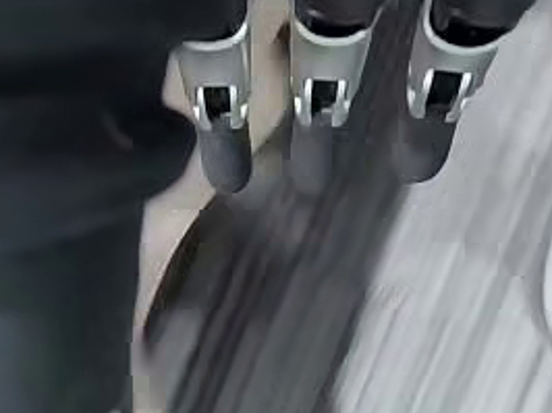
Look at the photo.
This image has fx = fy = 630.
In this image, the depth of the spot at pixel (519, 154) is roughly 58.4 centimetres.
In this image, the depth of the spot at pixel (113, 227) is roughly 6.3 centimetres.
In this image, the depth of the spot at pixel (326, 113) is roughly 17.3 centimetres.
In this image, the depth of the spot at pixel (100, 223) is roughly 6.1 centimetres.
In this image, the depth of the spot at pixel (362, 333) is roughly 56.8 centimetres.
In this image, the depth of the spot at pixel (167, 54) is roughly 6.3 centimetres.
